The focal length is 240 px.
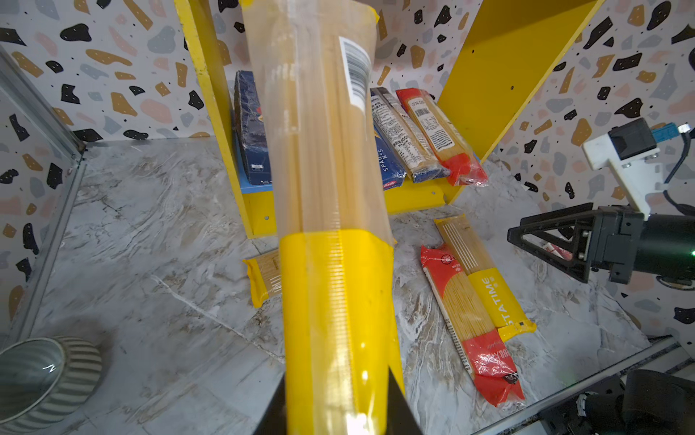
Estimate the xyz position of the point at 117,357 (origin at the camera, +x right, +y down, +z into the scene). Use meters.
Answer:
(-0.344, 0.182, 0.371)

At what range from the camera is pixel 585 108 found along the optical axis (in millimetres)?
624

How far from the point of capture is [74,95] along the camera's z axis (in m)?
0.51

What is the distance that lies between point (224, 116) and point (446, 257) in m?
0.46

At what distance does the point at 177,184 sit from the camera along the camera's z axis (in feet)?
1.81

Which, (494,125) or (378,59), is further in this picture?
(378,59)

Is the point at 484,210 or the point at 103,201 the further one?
the point at 484,210

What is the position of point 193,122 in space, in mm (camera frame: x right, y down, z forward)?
(-385, -257, 627)

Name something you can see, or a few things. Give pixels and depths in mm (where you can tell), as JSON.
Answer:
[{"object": "lengthwise yellow bag", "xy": [488, 293], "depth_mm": 489}, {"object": "raised yellow bag", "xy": [328, 150]}]

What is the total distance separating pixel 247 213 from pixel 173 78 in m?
0.36

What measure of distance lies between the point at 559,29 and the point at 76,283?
2.810ft

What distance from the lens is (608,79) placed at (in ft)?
1.91

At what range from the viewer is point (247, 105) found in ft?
1.30

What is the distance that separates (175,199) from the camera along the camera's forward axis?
1.742ft

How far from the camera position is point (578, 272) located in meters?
0.24

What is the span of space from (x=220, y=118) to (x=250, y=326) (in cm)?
30.9

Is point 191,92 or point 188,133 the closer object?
point 191,92

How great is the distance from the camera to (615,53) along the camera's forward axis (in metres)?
0.56
